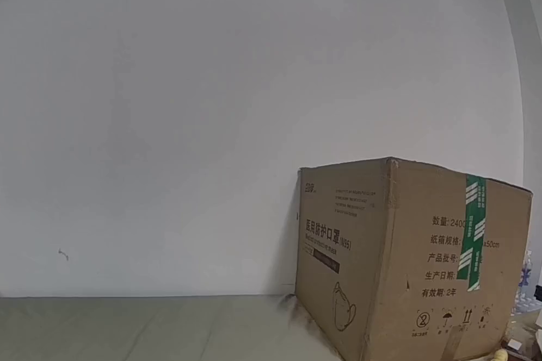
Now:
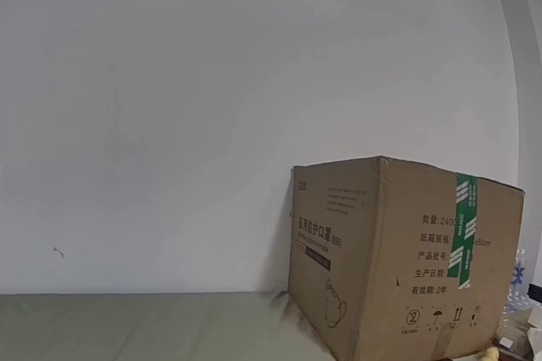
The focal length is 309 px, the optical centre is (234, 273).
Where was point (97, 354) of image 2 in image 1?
[104, 358]
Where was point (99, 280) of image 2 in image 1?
[105, 283]
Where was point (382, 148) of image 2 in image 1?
[389, 150]
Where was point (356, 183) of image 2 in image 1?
[366, 185]
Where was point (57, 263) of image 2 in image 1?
[63, 266]
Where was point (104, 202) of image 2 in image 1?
[110, 204]
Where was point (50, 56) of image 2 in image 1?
[55, 58]
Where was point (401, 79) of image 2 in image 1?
[407, 80]
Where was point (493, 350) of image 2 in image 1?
[502, 352]
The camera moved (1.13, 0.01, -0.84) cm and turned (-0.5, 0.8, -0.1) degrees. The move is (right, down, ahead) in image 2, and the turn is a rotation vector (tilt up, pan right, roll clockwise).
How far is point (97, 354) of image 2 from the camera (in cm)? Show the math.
In image 1: (104, 358)
Lens distortion: too large to triangulate
Estimated depth: about 71.8 cm
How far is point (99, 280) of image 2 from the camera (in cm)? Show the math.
In image 1: (105, 283)
Lens distortion: too large to triangulate
Estimated depth: about 116.8 cm
